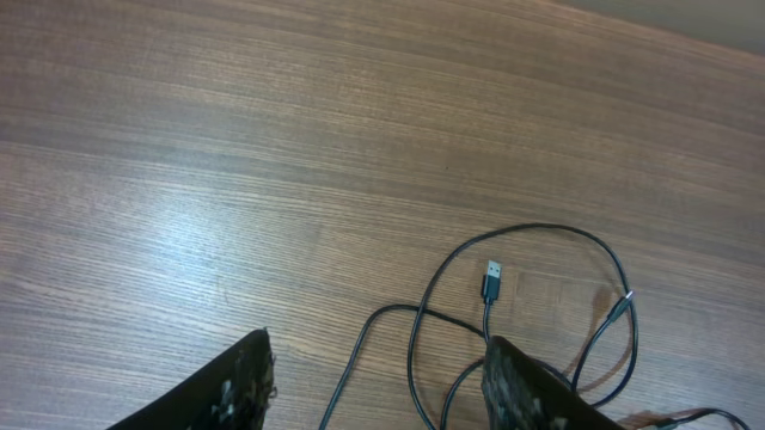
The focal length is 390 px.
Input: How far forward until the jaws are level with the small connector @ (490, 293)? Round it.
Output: approximately 18 cm
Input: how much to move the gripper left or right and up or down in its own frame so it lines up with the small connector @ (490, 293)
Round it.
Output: right 8 cm and down 12 cm
